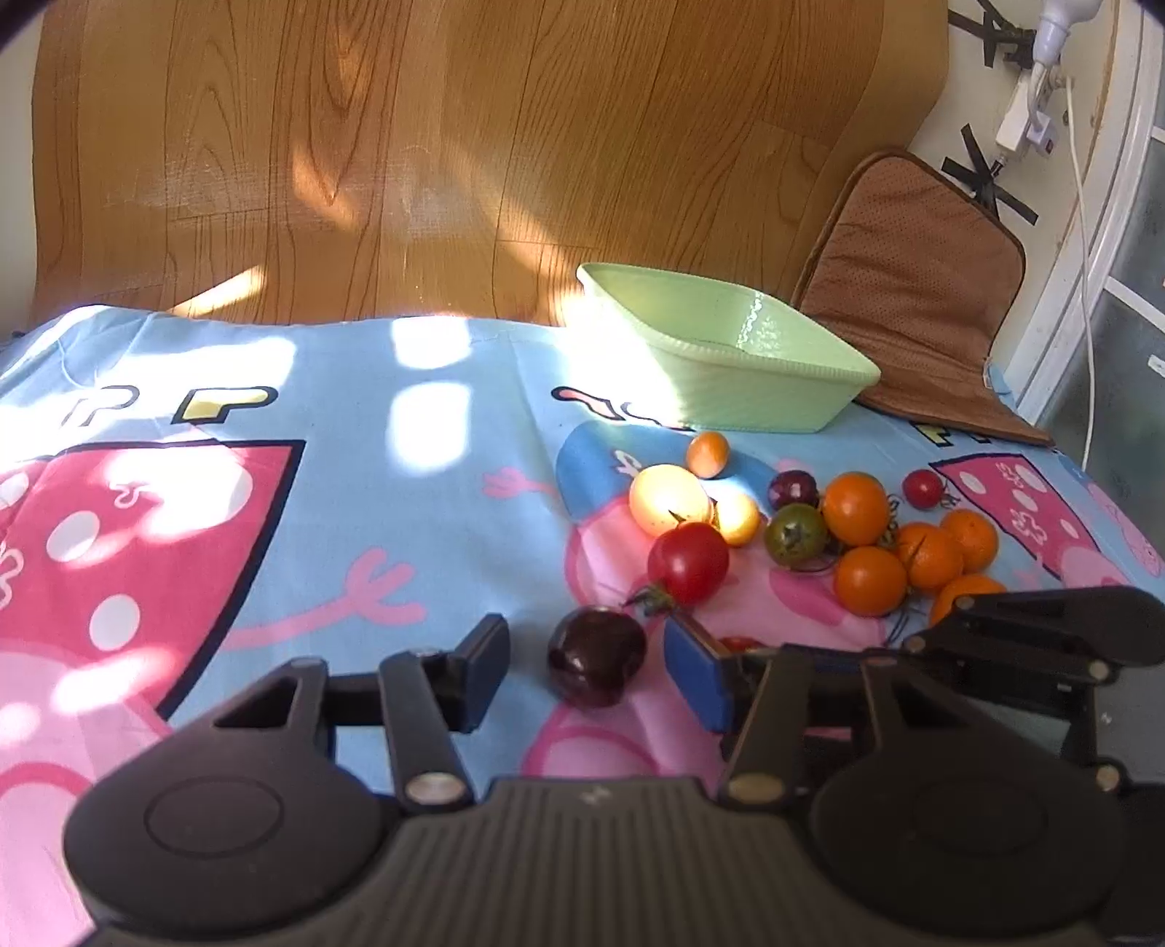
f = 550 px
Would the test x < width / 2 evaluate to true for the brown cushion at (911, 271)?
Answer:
no
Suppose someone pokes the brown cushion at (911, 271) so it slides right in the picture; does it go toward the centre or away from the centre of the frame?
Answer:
away from the centre
